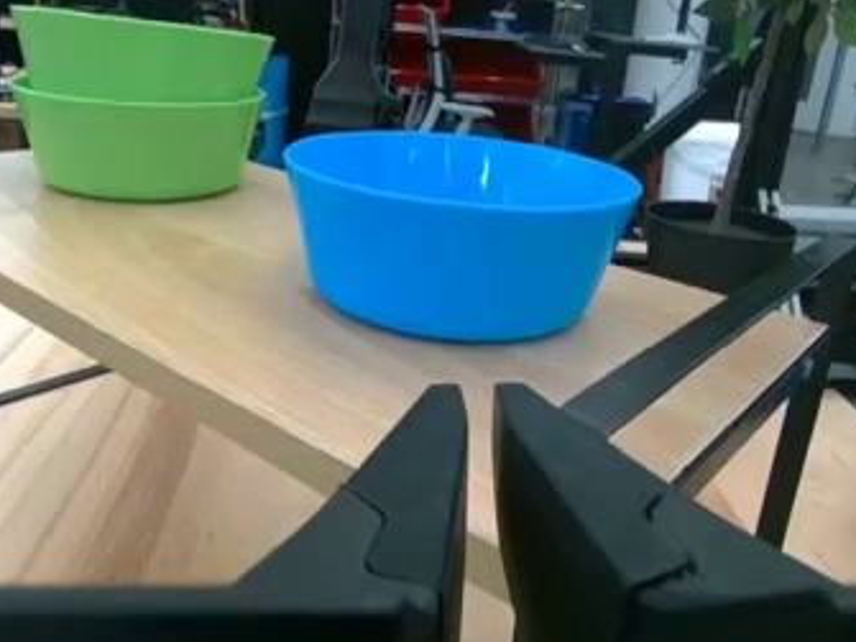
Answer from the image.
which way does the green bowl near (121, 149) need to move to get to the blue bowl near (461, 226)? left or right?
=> right
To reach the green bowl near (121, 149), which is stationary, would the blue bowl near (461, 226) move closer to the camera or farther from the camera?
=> farther
